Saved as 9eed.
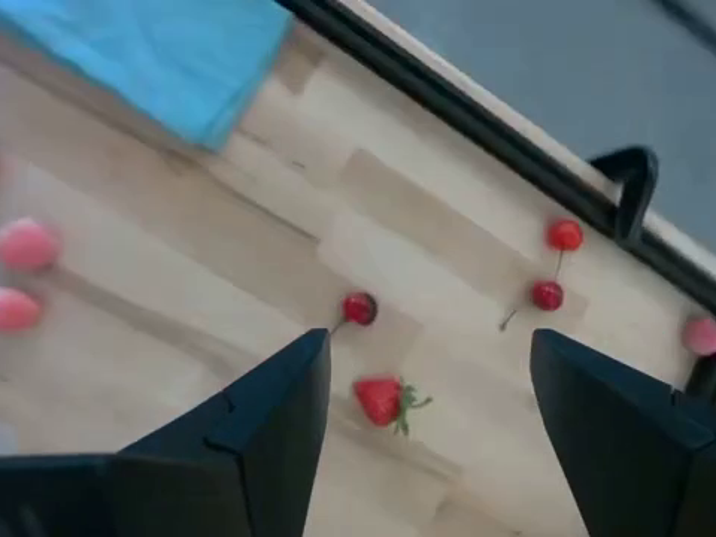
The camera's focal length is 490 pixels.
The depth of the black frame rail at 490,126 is 38.7 cm.
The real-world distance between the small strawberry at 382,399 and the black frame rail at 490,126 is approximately 23.3 cm.
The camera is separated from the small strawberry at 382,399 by 35.9 cm.
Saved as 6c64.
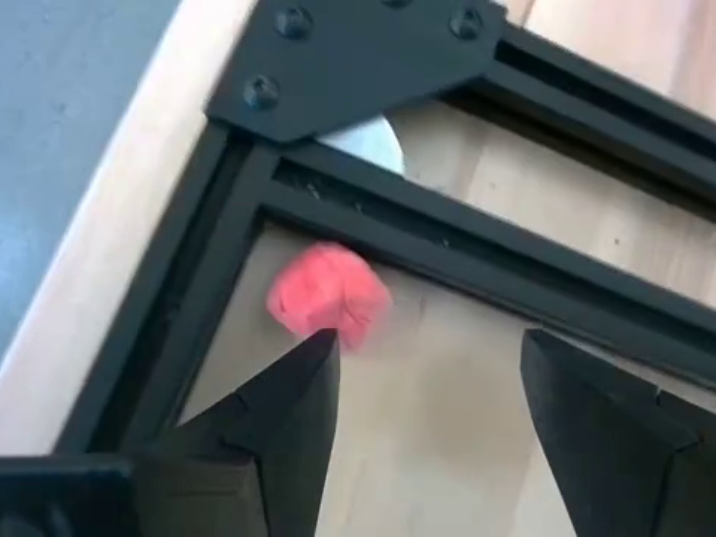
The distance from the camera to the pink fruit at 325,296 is 11.7 cm.
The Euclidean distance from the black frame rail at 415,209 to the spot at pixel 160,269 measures 6.3 cm.
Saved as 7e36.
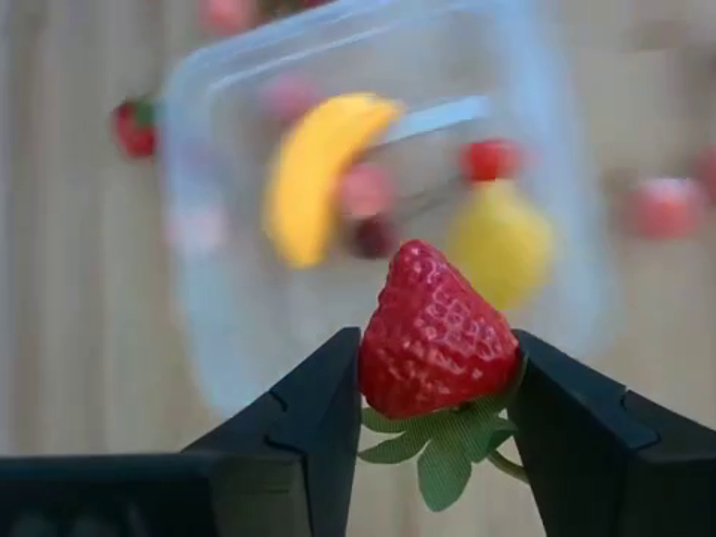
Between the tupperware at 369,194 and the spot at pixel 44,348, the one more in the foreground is the tupperware at 369,194.
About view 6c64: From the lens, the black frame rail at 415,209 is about 12.4 cm away.
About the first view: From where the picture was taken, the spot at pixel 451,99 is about 38.3 cm away.
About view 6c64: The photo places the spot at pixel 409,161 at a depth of 14.7 cm.
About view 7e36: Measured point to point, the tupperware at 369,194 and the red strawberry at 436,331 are 17.3 cm apart.
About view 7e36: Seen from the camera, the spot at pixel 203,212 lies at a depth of 29.3 cm.
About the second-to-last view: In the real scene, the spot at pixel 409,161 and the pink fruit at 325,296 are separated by 5.4 cm, point to point.
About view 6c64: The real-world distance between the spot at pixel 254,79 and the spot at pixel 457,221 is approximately 6.1 cm.
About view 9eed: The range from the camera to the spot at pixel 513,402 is 40.0 cm.
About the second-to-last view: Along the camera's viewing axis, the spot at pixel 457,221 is 12.5 cm out.
